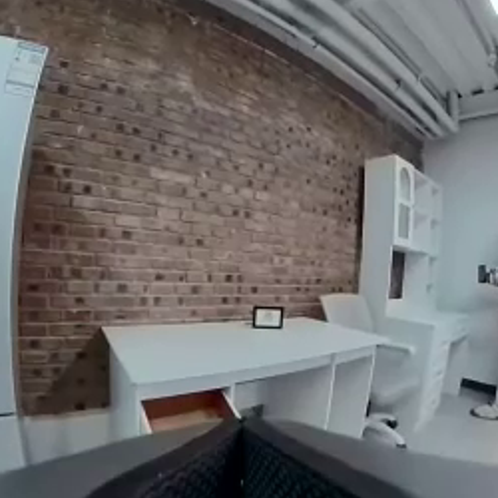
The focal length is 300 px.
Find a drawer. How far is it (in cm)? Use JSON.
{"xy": [198, 407], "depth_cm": 98.9}
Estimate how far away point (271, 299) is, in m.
1.789
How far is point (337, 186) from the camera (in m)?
2.096
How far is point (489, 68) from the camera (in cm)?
200.6
